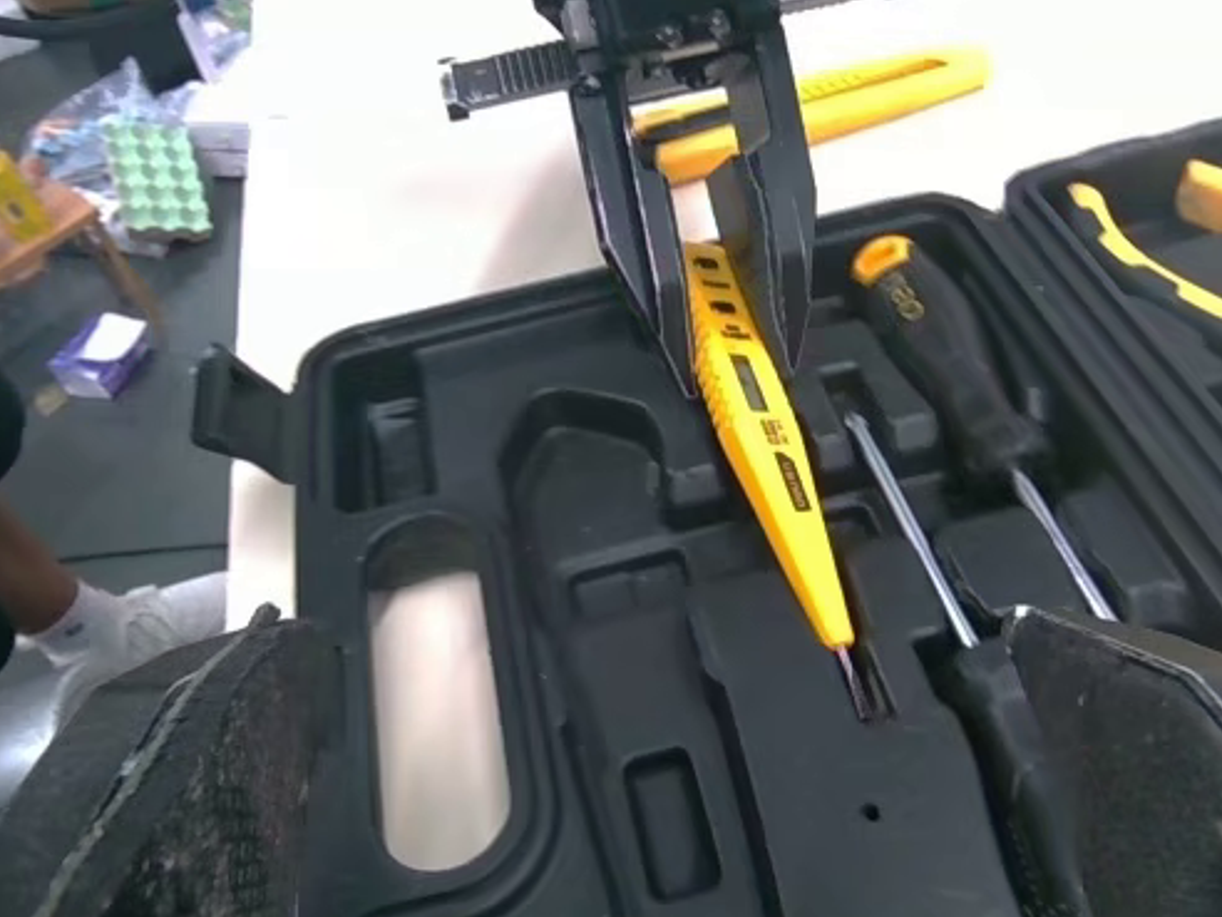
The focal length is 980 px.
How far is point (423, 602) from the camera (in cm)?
23.3
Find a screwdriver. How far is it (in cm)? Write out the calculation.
Location: (736, 374)
Edge pixels: (745, 493), (810, 470)
Size in the image = √((810 − 745)² + (493 − 470)²) = 69 px
Physical size ≈ 1.6 cm
Depth = focal length × physical size ÷ size in the image = 980 × 1.6 ÷ 69 = 22.7 cm
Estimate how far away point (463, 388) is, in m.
0.25
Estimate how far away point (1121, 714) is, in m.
0.08
